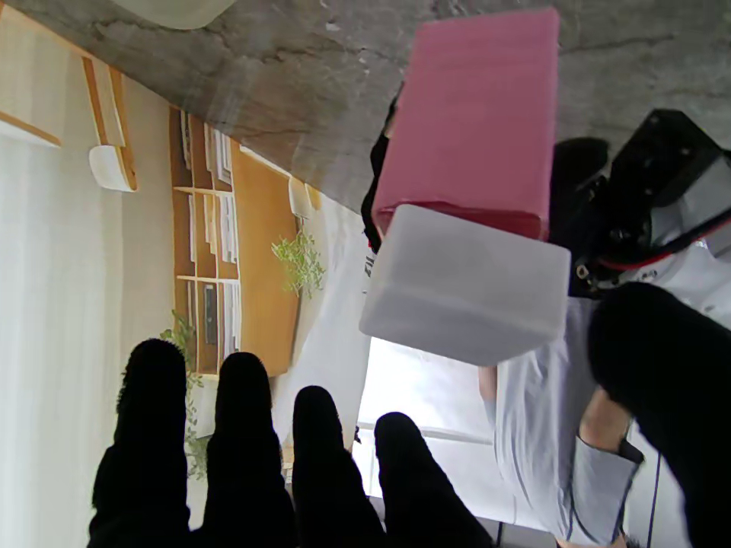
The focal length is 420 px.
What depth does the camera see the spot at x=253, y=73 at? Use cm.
The depth is 42.7cm.

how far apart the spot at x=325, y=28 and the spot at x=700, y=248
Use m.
Roughly 0.311m in a straight line.

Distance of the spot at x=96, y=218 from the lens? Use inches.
I'd say 15.8in.

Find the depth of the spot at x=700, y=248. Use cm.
Close to 24.6cm.

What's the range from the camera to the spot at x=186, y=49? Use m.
0.395m or so.

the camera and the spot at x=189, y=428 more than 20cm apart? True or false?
True

